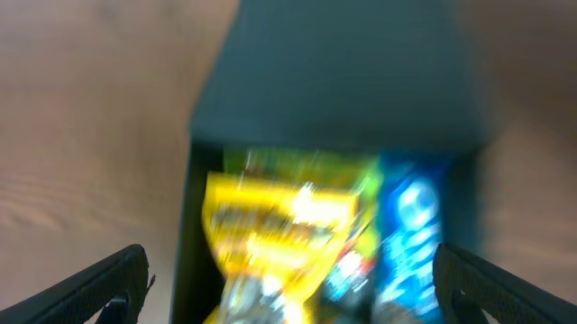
The lateral and vertical move bringing the gripper in line with the box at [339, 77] is 0.038 metres to the right and 0.038 metres up.
To be level with the box, the gripper must still advance 0.146 metres.
